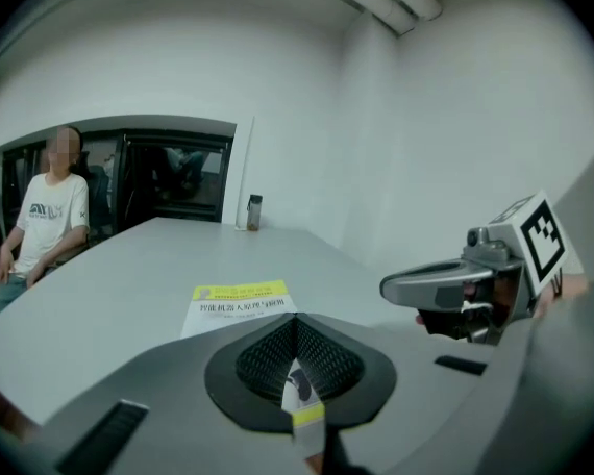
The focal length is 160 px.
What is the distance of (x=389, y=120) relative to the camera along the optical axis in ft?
2.257

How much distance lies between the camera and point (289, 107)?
2.793ft

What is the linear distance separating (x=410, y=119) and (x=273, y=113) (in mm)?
798

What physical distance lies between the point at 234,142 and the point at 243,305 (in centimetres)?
91.1

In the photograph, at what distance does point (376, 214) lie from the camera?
0.755 meters

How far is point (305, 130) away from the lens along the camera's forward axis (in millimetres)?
930

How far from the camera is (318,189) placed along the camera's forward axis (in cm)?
105.3

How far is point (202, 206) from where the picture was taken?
1131 mm

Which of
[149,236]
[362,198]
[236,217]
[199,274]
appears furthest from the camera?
[236,217]

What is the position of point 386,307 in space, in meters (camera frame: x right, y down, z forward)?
(0.218, 0.171, 0.336)

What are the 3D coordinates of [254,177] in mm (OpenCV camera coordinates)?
(-256, -367, 908)

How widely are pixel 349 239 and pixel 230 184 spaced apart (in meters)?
0.738

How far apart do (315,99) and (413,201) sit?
3.031 feet

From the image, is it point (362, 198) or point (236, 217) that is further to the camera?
point (236, 217)

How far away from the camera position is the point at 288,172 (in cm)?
96.9

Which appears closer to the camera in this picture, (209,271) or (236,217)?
(209,271)

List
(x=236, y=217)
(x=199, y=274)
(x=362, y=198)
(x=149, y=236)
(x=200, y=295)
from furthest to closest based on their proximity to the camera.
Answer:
(x=236, y=217) → (x=362, y=198) → (x=149, y=236) → (x=199, y=274) → (x=200, y=295)

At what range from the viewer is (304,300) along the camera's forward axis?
1.062ft

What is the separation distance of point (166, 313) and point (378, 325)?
0.392 meters

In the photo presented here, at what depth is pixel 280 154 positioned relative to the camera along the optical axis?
36.34 inches

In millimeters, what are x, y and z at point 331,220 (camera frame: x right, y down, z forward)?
(204, -101, 903)

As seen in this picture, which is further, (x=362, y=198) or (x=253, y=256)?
(x=362, y=198)

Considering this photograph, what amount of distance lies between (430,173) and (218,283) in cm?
91.6
